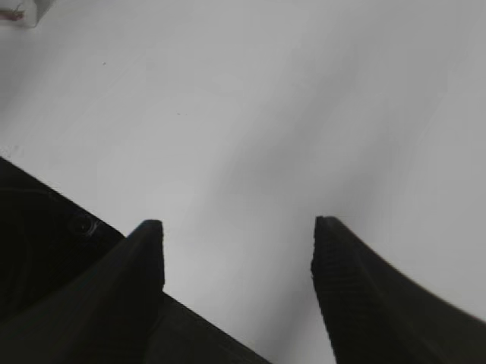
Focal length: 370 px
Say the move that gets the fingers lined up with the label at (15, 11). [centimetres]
22.4 centimeters to the left, 6.1 centimeters up

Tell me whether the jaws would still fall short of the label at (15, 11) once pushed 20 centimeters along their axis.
Yes

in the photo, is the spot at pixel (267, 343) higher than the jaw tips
No

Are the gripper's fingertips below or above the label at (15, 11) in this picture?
Below

